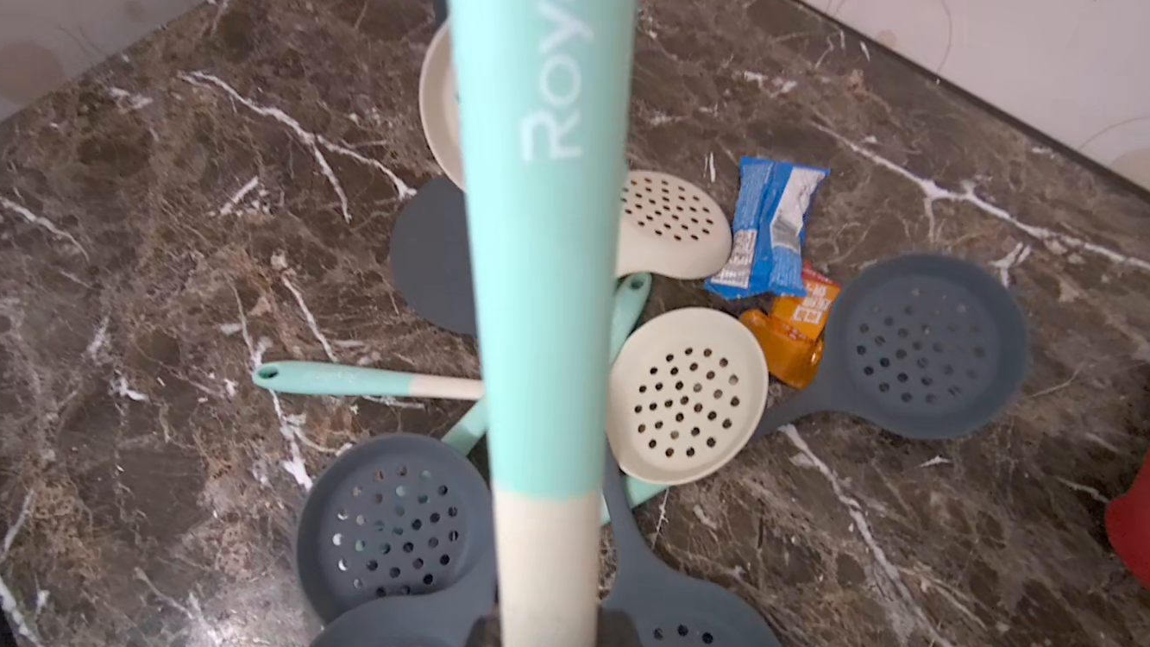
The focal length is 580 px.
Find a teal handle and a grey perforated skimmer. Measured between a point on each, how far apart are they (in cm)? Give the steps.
Teal handle: pixel (287, 376), depth ≈ 37.1 cm
Grey perforated skimmer: pixel (926, 333), depth ≈ 35.1 cm
Difference in the image plane ≈ 39.7 cm
Depth difference = 37.1 - 35.1 = 2.0 cm
Total distance = sqrt(difference in the image plane^2 + depth difference^2) = sqrt(39.7^2 + 2.0^2) = 39.8 cm
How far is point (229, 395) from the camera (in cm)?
38.0
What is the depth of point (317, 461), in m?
0.360
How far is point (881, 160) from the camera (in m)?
0.442
